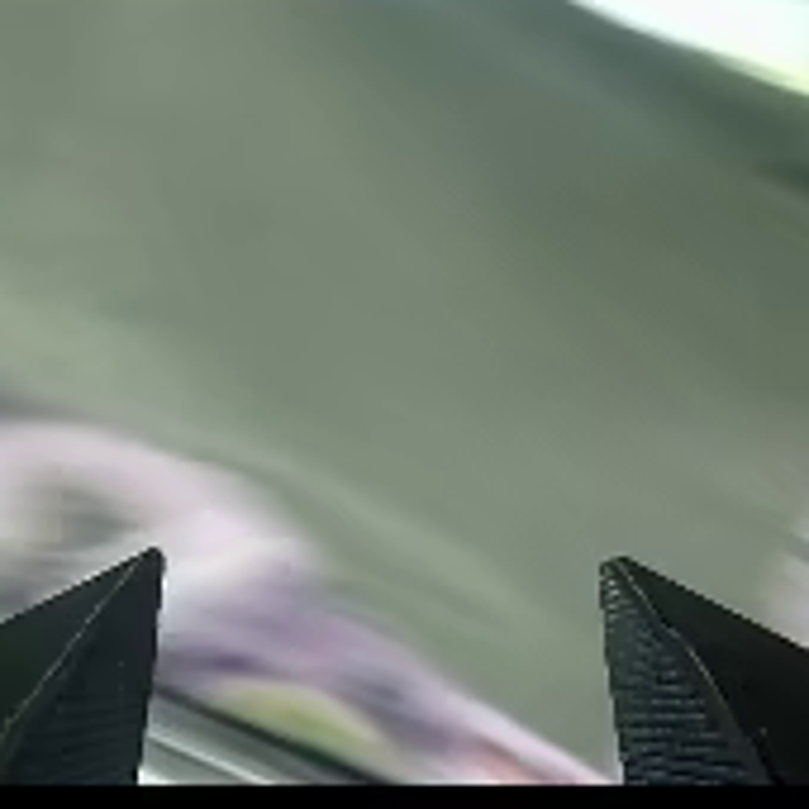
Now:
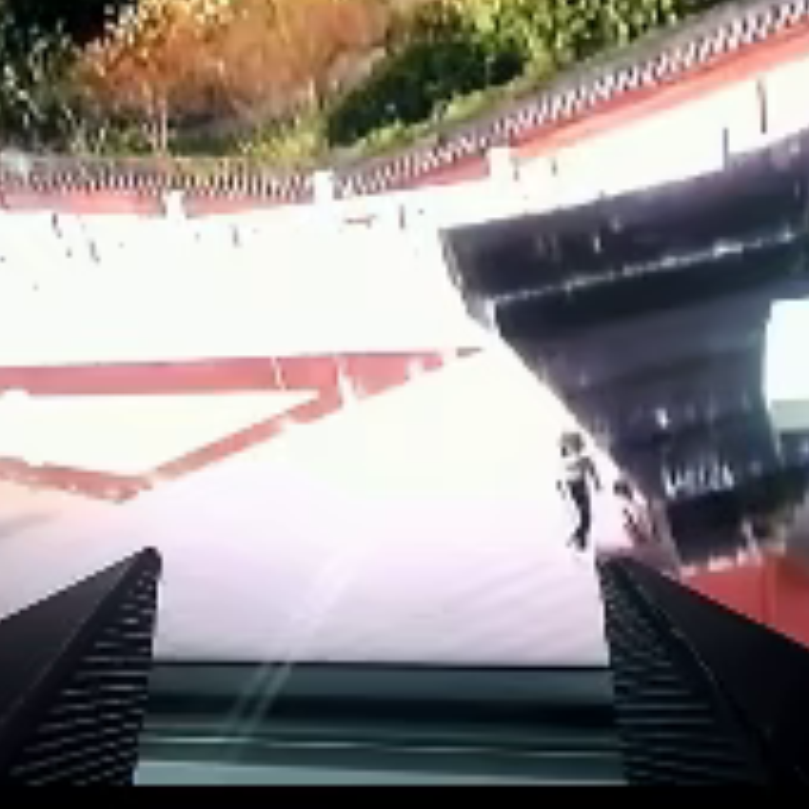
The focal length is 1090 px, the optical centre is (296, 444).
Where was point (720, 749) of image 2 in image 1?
on the gripper
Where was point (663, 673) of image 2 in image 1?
on the gripper
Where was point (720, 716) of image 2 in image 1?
on the gripper
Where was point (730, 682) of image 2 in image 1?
on the gripper
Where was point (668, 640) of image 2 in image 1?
on the gripper
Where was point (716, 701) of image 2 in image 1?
on the gripper
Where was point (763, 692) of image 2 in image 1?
on the gripper
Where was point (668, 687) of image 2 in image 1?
on the gripper
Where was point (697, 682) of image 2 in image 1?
on the gripper
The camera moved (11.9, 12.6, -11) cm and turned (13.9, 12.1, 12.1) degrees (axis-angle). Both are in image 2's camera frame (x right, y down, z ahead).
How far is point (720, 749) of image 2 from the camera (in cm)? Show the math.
Same point in image 1: it moves with the camera, so can't triangulate
Estimated depth ≈ 13.8 cm
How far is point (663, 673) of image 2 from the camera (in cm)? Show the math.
Same point in image 1: it moves with the camera, so can't triangulate
Estimated depth ≈ 15.8 cm
